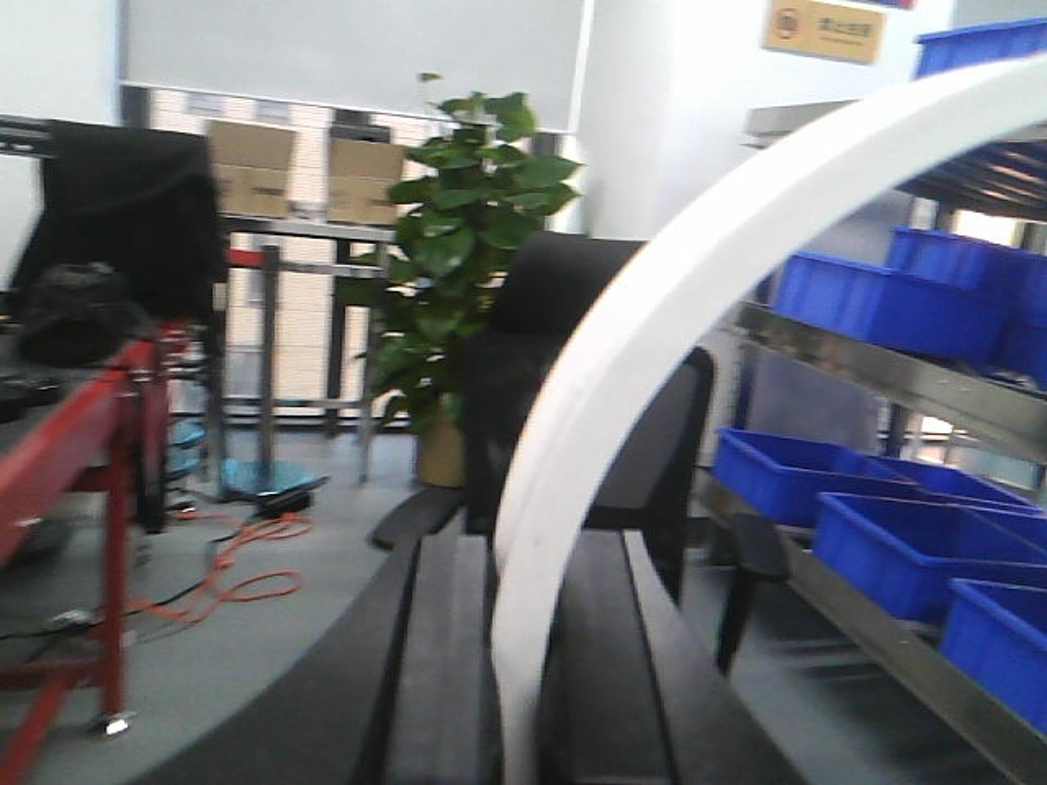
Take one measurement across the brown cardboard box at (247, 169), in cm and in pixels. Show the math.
True size ≈ 28.3 cm
Opposite edges: (244, 212), (252, 124)
Size in pixels = √((252 − 244)² + (212 − 124)²) = 88 px
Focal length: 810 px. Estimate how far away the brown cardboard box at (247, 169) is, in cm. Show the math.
Depth = focal length × true size / size in pixels = 810 × 28.3 / 88 = 260.5 cm
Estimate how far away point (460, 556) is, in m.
0.098
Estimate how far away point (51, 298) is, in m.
1.482
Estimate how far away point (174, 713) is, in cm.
168.7
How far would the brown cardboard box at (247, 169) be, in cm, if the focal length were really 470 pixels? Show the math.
Depth = focal length × true size / size in pixels = 470 × 28.3 / 88 = 151.1 cm
